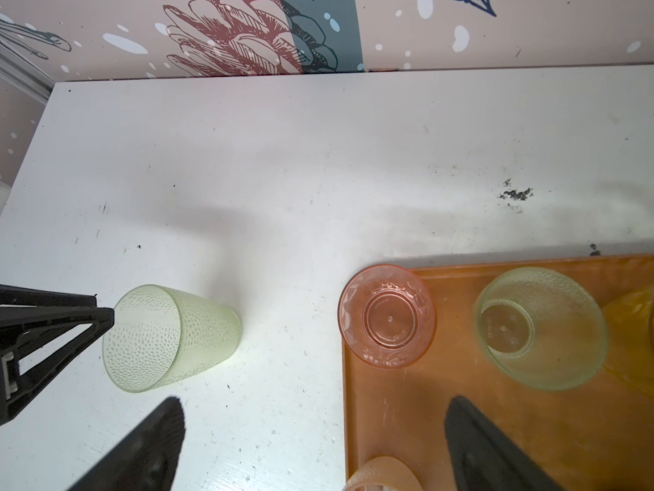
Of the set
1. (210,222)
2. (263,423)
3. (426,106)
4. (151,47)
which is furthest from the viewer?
(151,47)

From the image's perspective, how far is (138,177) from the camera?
1.419 ft

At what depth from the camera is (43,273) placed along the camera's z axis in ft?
1.421

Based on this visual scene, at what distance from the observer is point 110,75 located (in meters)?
0.511

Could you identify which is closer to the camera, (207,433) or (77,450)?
(207,433)

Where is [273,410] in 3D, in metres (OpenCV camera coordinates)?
(-0.057, 0.161, 0.309)

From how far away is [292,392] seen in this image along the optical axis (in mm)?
309

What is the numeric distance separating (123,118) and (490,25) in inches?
20.97

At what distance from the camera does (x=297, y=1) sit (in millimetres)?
334

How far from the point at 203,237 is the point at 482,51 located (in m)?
0.393

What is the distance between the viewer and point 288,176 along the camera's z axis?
37.1cm

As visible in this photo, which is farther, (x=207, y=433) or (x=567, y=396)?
(x=207, y=433)

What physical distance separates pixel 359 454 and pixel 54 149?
0.647 meters

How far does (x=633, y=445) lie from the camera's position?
238 millimetres

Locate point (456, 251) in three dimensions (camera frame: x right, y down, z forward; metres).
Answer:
(0.129, 0.006, 0.304)

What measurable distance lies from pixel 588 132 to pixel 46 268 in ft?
2.327

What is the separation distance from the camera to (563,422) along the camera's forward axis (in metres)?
0.251

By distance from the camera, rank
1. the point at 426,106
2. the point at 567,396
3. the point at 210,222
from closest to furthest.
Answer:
the point at 567,396 → the point at 426,106 → the point at 210,222

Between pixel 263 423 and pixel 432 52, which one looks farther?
pixel 432 52

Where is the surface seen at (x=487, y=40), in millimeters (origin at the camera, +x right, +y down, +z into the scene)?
(176, -211, 331)

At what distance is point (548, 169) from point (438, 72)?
0.527 feet

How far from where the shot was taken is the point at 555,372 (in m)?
0.205

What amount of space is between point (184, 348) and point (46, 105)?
67.3cm
